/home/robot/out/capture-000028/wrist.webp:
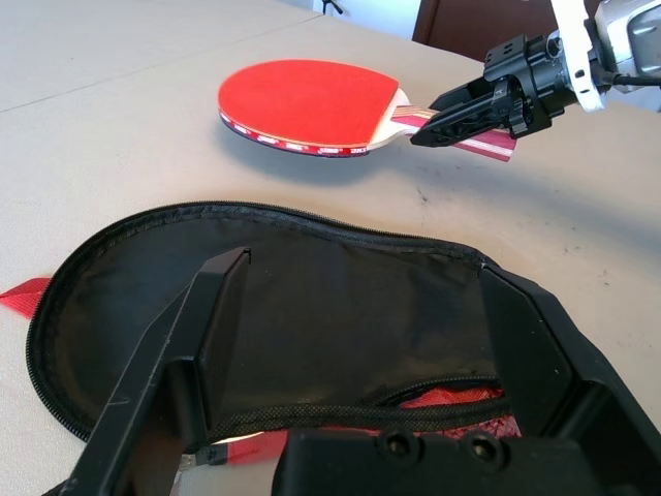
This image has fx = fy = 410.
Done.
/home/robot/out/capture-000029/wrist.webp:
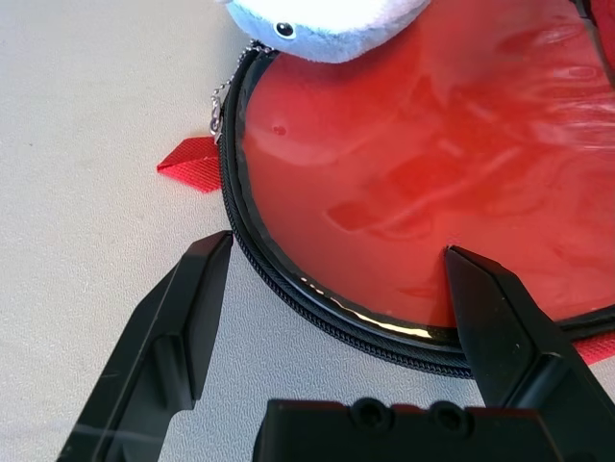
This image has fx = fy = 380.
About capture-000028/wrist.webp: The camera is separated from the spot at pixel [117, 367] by 20 centimeters.
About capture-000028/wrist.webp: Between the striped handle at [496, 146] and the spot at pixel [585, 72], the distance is 8 centimeters.
